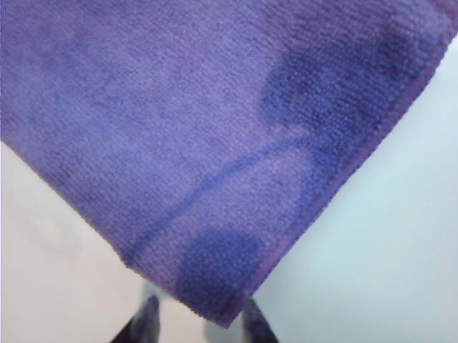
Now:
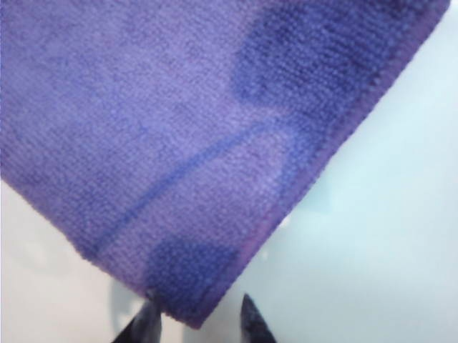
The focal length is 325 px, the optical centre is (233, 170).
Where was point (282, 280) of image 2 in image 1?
[289, 303]
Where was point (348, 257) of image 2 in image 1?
[349, 283]
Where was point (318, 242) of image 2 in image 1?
[322, 269]
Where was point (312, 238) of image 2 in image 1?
[316, 264]
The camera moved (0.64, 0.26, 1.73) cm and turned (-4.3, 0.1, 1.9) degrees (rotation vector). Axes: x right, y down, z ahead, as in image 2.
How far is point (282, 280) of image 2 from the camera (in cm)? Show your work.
Same point in image 1: (289, 303)
Lens distortion: small
Corrected for the turn = (289, 303) rotated by (4.3, -0.1, -1.9) degrees = (291, 273)
Disparity in x = 291 - 282 = 9 px, too small to triangulate
Estimated depth ~ 12.6 cm
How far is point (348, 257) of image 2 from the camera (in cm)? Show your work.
Same point in image 1: (349, 283)
Lens distortion: small
Corrected for the turn = (349, 283) rotated by (4.3, -0.1, -1.9) degrees = (349, 252)
Disparity in y = 252 - 257 = -5 px, too small to triangulate
Estimated depth ~ 12.0 cm
